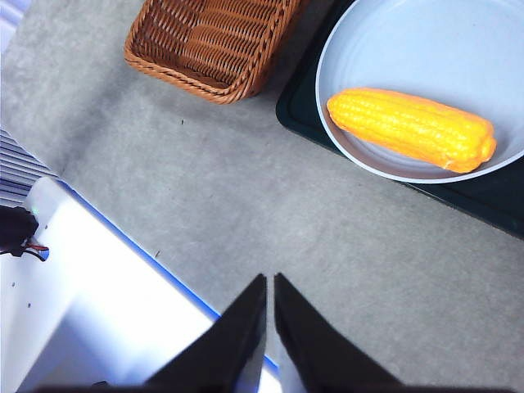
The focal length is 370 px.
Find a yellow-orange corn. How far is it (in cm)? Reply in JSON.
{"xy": [411, 128], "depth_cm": 27.7}
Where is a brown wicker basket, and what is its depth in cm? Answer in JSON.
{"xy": [208, 41], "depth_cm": 43.2}
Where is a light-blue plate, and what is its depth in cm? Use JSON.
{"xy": [394, 49], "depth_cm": 34.0}
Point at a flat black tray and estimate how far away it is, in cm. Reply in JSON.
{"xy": [299, 107], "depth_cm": 37.2}
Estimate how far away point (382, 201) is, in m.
0.32
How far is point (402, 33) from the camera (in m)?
0.34
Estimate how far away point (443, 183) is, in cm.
29.7
